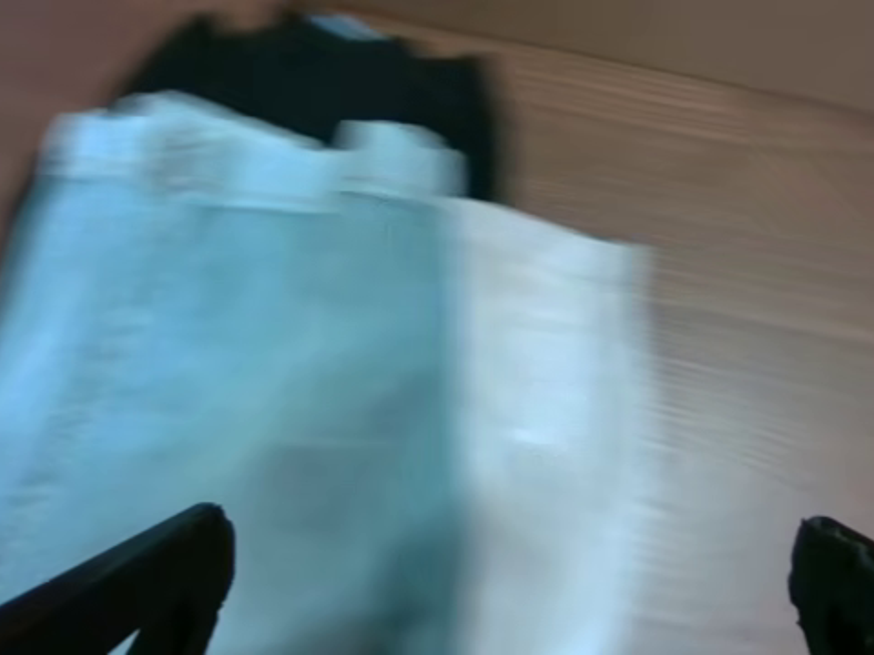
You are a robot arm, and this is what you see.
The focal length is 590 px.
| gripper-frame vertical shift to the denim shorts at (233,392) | Down by 7.6 centimetres. |
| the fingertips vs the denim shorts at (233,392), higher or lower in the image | Lower. |
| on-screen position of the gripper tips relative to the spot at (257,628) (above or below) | Above. |
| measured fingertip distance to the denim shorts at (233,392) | 22.4 centimetres. |
